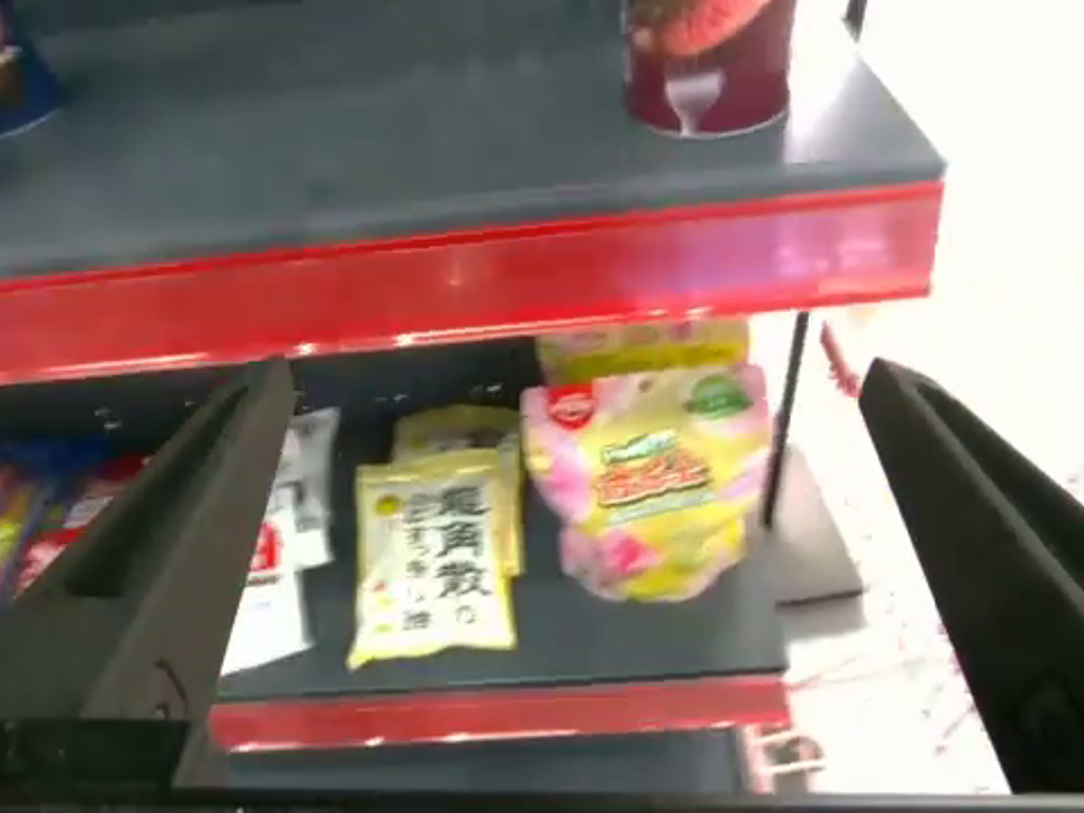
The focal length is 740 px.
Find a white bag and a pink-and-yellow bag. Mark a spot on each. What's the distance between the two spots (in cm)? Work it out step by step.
White bag: pixel (441, 554), depth ≈ 63.7 cm
Pink-and-yellow bag: pixel (656, 475), depth ≈ 53.5 cm
Difference in the image plane ≈ 18.2 cm
Depth difference = 63.7 − 53.5 = 10.2 cm
Distance = √(difference in the image plane² + depth difference²) = √(18.2² + 10.2²) = 20.9 cm
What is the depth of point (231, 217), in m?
0.29
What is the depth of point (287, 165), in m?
0.31
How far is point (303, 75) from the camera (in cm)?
39.0
